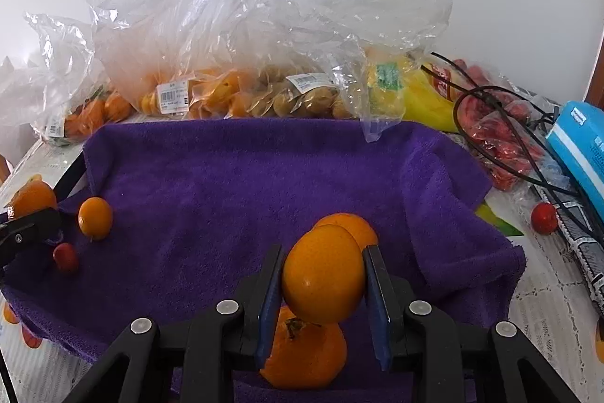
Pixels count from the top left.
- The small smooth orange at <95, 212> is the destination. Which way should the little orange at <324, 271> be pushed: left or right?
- Left
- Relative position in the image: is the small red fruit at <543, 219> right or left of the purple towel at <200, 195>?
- Right
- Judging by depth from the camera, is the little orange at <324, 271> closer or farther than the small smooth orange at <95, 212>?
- Closer
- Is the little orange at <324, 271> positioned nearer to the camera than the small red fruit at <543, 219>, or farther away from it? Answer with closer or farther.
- Closer
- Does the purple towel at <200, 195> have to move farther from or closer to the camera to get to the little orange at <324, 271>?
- Closer
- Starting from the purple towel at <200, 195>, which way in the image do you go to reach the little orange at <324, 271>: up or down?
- Down
